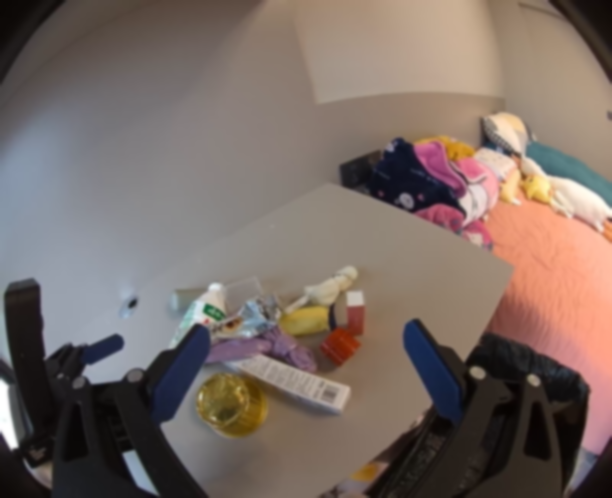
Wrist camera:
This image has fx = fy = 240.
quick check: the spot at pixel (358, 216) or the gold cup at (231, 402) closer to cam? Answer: the gold cup at (231, 402)
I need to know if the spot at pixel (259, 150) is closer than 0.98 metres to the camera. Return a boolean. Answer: true
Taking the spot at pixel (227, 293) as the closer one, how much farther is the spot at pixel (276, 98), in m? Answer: 0.104 metres
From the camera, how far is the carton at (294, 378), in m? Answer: 0.218 metres
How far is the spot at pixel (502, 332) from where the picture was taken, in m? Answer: 0.562 metres
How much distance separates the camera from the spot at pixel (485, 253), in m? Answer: 0.309 metres
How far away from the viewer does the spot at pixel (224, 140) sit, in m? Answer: 0.411 metres
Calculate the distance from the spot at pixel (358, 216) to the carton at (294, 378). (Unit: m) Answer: 0.337 metres
